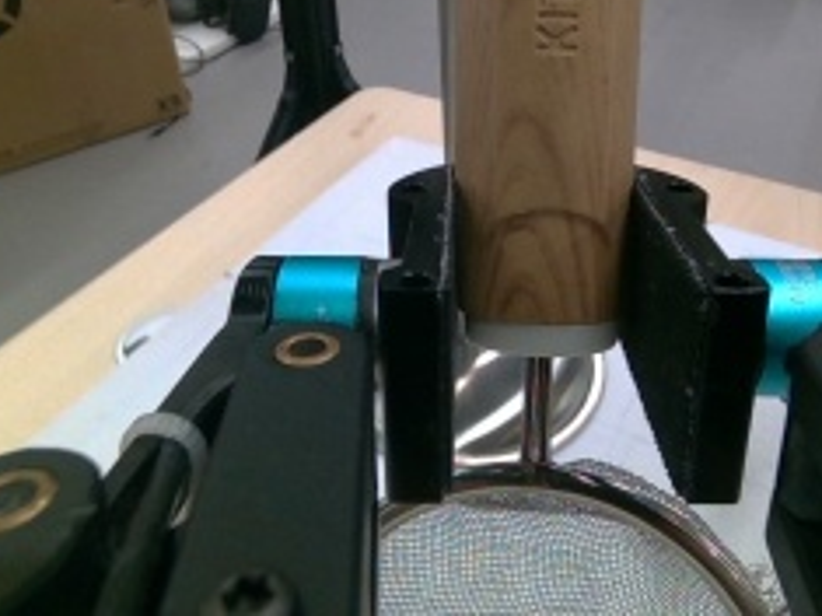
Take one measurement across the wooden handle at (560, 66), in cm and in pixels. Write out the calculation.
Physical span ≈ 2.1 cm
Endpoints: (452, 66), (634, 66)
Span in pixels = 634 - 452 = 182 px
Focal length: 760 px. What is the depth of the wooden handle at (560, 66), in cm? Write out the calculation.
Distance from the camera = focal length * physical span / span in pixels = 760 * 2.1 / 182 = 8.8 cm
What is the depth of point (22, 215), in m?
1.605
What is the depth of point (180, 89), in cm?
192.8
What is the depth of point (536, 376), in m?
0.102
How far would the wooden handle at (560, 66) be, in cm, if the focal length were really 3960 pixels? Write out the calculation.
Distance from the camera = focal length * physical span / span in pixels = 3960 * 2.1 / 182 = 45.7 cm
